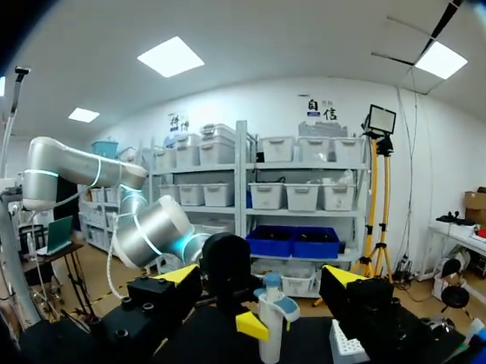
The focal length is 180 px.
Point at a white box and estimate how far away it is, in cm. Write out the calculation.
Pixel: (267, 195)
Opposite edges: (251, 195), (282, 195)
Apparent size = 282 - 251 = 31 px
Real size ≈ 26.5 cm
Depth = focal length × real size / apparent size = 180 × 26.5 / 31 = 153.9 cm
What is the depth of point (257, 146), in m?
2.076
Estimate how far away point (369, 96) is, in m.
1.777
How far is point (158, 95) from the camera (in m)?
2.180
